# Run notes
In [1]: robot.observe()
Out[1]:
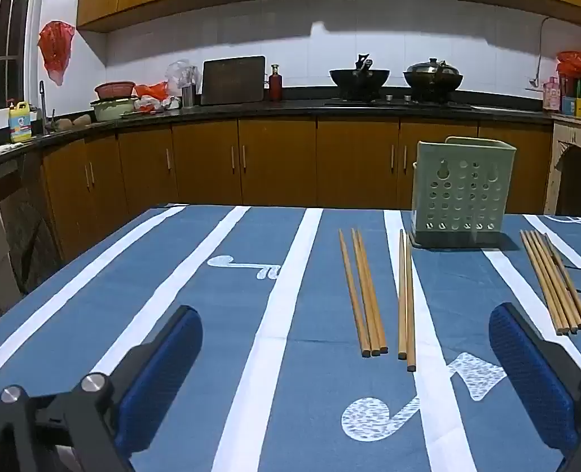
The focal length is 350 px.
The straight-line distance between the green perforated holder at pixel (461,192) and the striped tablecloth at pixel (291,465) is 37.6 centimetres.
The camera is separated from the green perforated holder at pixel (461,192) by 40.9 centimetres.
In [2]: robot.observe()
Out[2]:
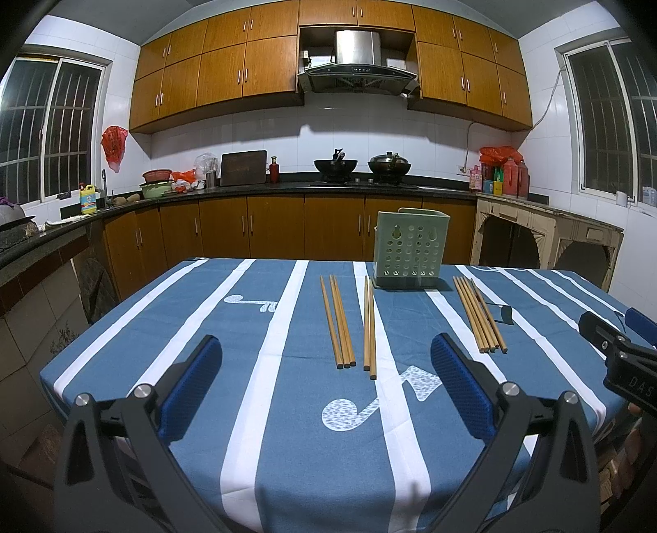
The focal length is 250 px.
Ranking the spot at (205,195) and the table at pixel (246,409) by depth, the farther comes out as the spot at (205,195).
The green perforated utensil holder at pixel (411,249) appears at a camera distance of 43.9 centimetres.
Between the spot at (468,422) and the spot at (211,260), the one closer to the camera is the spot at (468,422).
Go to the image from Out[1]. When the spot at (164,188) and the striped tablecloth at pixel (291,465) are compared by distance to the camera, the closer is the striped tablecloth at pixel (291,465).
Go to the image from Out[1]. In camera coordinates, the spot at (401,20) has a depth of 173.1 centimetres.
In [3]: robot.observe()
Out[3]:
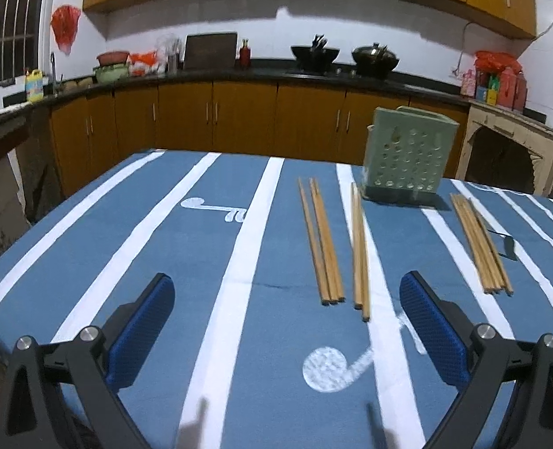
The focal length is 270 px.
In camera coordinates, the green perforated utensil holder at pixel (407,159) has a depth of 36.8 centimetres.
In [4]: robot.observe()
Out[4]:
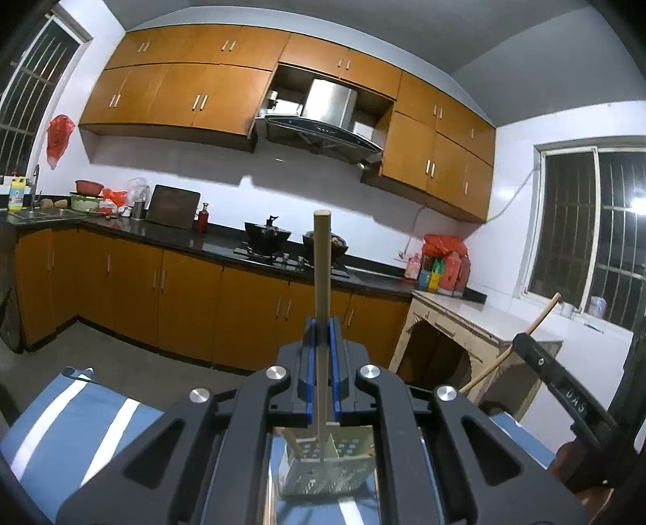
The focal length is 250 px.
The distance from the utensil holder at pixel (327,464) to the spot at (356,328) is 132.1 centimetres.
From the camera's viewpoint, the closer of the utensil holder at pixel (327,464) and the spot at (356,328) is the utensil holder at pixel (327,464).
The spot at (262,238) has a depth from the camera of 150.8 centimetres.
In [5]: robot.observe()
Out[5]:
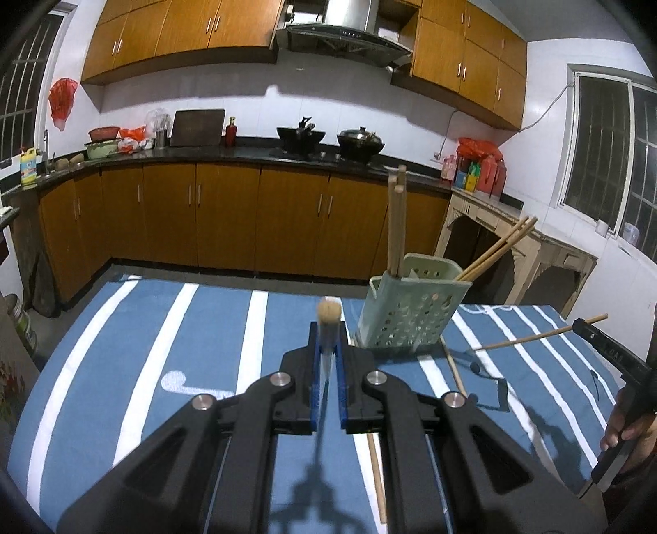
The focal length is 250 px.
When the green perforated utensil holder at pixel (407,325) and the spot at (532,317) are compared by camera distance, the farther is the spot at (532,317).
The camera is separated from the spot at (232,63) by 132.9 centimetres.
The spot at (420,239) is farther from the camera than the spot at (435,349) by 120.6 centimetres.
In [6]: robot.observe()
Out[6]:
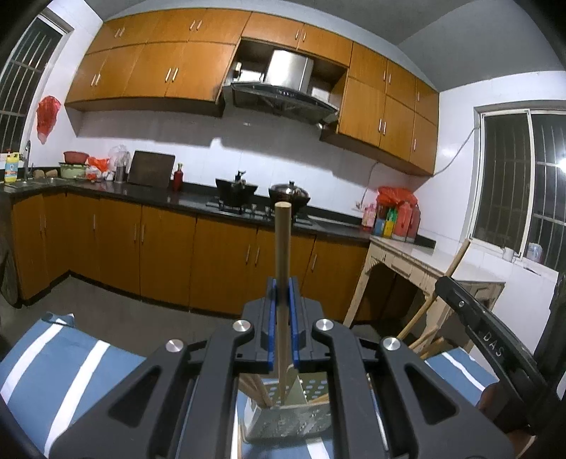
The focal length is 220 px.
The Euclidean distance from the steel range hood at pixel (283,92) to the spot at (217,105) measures 49.3 centimetres.
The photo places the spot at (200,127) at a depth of 163.7 centimetres.
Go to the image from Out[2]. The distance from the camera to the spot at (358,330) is 33.9 centimetres.
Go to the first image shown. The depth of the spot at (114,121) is 177.8 centimetres.
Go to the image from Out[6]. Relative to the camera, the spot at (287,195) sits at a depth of 153.2 centimetres.
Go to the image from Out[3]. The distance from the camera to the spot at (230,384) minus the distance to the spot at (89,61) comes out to -148.6 centimetres.
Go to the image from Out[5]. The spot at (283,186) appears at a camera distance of 133.4 centimetres.
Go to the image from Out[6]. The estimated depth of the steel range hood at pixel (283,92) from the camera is 128.6 centimetres.
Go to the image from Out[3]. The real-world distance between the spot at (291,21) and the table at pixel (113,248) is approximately 202.9 centimetres.
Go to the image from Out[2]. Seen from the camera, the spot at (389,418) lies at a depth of 19.8 centimetres.
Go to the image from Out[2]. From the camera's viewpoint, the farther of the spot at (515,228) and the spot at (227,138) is the spot at (227,138).
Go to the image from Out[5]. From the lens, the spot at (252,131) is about 163.6 centimetres away.
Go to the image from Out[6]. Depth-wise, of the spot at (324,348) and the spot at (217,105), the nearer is the spot at (324,348).
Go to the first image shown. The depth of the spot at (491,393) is 20.8 centimetres.
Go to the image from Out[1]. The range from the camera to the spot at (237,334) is 30.9 centimetres.
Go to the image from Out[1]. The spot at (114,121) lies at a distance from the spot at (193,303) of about 185.5 centimetres.
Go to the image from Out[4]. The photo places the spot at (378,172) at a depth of 163.9 centimetres.
